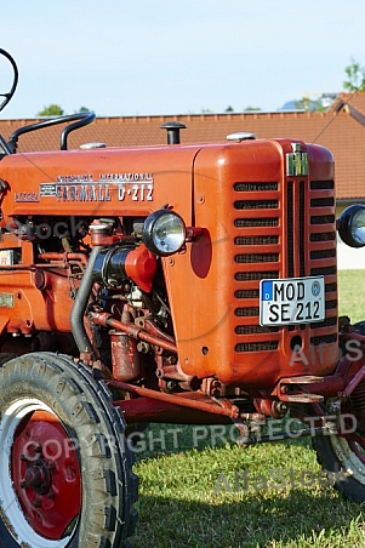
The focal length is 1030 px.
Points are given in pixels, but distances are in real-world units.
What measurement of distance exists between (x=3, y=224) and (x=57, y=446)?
1.40 metres

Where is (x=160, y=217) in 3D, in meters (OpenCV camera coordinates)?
(-0.08, -0.22, 3.98)

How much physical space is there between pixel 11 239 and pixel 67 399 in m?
1.33

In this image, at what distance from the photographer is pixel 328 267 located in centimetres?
443

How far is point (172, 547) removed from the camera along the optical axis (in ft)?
14.4

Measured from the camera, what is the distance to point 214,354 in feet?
13.6

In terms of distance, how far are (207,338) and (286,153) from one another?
813 millimetres

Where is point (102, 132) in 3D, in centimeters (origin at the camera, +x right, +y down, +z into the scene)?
(-233, -412, 3018)

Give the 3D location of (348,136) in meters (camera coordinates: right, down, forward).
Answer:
(5.02, -4.16, 31.24)

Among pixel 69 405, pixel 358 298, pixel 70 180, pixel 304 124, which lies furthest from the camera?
pixel 304 124

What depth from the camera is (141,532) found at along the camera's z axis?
4.64 meters

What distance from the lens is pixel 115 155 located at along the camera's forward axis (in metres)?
4.64

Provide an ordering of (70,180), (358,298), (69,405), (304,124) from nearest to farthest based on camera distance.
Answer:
(69,405)
(70,180)
(358,298)
(304,124)

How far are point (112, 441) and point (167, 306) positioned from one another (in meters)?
0.75

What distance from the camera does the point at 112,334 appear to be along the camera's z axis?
180 inches

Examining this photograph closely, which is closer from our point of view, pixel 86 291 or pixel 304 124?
pixel 86 291

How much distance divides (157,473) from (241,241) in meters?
2.03

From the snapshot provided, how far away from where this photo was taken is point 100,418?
3.95 meters

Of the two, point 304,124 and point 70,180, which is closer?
point 70,180

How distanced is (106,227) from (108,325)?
1.44 ft

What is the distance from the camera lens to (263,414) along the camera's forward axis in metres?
4.35

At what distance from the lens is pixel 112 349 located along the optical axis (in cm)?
462

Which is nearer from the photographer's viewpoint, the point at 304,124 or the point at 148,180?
the point at 148,180
